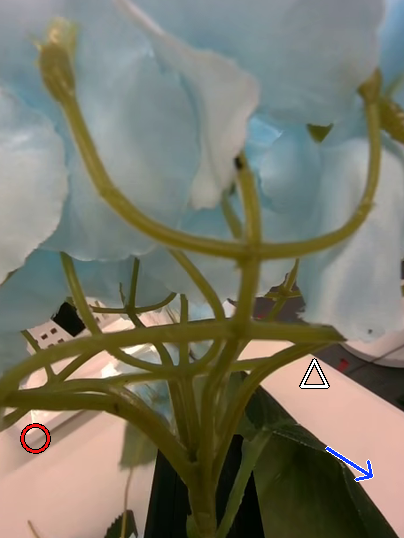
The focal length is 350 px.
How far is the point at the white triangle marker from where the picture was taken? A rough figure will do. 60 centimetres.
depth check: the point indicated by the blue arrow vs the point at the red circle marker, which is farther The point at the red circle marker.
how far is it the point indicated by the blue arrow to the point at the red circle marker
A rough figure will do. 56 centimetres.
